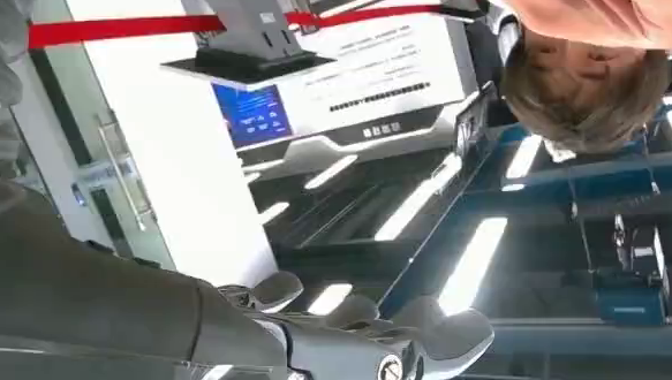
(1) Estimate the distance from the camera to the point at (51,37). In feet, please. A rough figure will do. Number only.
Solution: 3
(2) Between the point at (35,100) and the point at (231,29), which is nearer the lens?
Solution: point at (231,29)
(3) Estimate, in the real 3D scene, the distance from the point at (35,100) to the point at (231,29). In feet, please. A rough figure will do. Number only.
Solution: 9
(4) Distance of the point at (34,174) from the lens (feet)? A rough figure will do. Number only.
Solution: 12
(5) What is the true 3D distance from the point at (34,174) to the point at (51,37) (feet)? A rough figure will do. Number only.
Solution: 10
